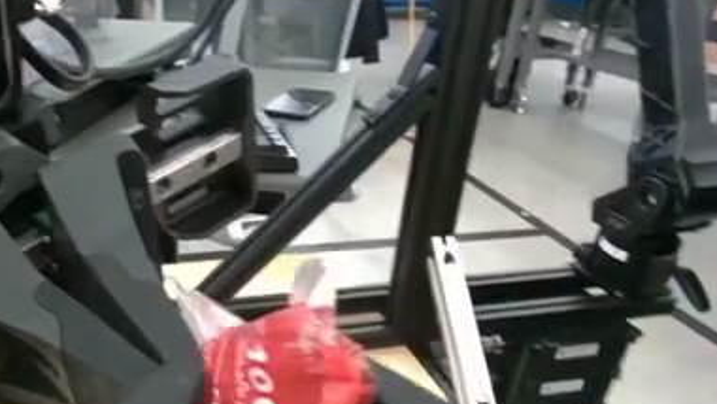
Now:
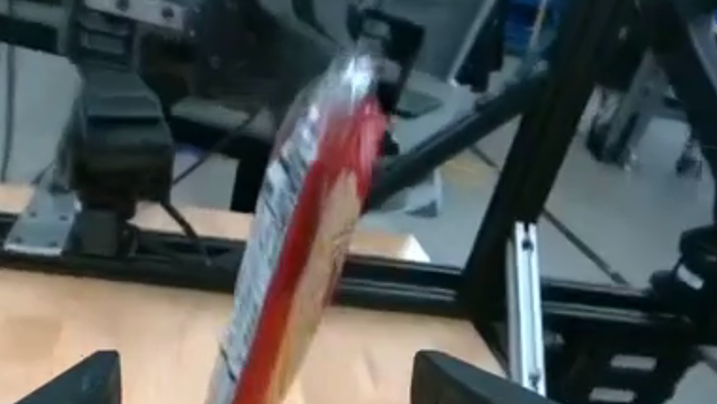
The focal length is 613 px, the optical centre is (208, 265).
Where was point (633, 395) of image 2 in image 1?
[581, 383]
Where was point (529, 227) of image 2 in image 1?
[446, 240]
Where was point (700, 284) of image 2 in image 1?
[624, 255]
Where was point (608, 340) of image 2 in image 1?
[547, 332]
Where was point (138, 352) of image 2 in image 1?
out of view
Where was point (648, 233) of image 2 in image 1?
[551, 170]
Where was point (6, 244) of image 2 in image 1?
out of view
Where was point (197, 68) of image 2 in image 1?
moved
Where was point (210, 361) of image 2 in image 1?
out of view
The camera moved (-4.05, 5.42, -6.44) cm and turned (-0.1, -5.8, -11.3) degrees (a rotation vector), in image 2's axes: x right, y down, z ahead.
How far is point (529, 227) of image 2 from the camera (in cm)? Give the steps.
Same point in image 1: (446, 240)
Lens distortion: small
Without the rotation = (446, 240) rotated by (0.1, 5.8, 11.3) degrees = (521, 293)
Shift in y = 293 − 227 = 66 px
Pixels from centre = 293 − 265 = 28 px
Depth = (focal length × move down − pixels from centre × move ahead) / shift = (613 × 5.42 − 28 × (-6.44)) / 66 = (3322.46 − (-180.32)) / 66 = 3502.78 / 66 = 53.1 cm
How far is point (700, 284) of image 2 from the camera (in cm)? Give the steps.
Same point in image 1: (624, 255)
Lens distortion: too large to triangulate
Depth ≈ 59.5 cm
